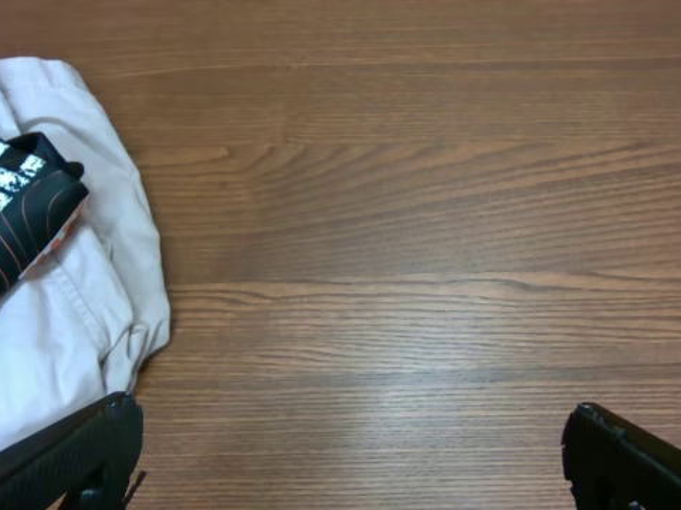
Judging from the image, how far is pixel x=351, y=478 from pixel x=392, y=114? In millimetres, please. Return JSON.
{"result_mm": 296}
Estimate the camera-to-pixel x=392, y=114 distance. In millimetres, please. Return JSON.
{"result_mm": 409}
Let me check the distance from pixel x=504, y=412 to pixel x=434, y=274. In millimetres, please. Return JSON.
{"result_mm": 110}
